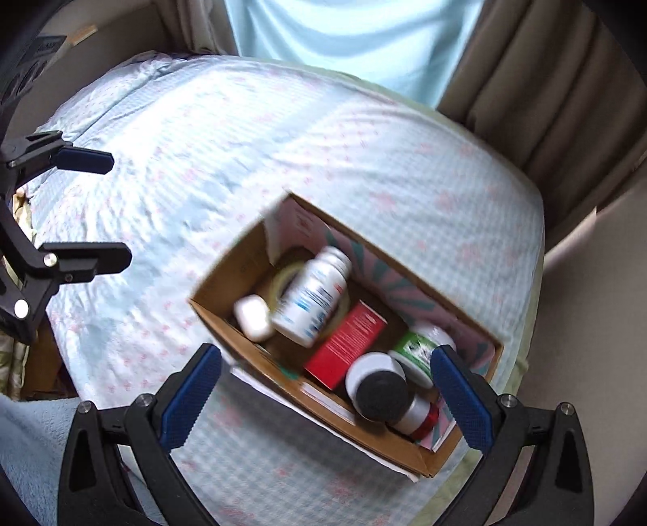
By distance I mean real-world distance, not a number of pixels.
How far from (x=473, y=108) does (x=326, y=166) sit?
0.503 metres

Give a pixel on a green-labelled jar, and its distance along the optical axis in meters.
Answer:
[420,347], 0.251 meters

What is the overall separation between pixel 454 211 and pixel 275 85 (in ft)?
1.840

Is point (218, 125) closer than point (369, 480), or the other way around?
point (369, 480)

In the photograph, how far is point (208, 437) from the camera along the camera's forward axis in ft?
0.806

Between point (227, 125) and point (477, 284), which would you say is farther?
point (227, 125)

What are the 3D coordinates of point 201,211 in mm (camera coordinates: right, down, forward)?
(-199, -98, 372)

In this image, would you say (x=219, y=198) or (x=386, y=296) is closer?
(x=386, y=296)

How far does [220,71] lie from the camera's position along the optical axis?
23.46 inches

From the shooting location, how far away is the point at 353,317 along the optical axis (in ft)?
0.950

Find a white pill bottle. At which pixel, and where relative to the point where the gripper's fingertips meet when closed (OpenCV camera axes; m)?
(311,297), offset (-0.012, -0.011, 0.119)

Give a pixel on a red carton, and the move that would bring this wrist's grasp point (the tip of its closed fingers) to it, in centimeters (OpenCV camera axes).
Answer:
[344, 352], offset (2.4, 5.5, 14.4)

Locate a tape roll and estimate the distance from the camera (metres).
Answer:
[282,278], 0.299 metres

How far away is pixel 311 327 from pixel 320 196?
0.756 ft

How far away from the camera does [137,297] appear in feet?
1.016

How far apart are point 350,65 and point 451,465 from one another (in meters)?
1.176

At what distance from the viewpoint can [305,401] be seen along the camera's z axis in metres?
0.205

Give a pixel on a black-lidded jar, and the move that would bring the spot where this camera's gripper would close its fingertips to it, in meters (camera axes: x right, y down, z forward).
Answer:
(380, 390), offset (0.057, 0.084, 0.100)

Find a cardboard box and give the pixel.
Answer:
[227,328]

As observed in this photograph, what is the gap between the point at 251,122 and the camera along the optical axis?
18.46 inches

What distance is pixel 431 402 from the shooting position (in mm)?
255

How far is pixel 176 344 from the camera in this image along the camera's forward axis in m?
0.290

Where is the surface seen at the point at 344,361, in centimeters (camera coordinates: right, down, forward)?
(2.5, 10.1, 26.9)
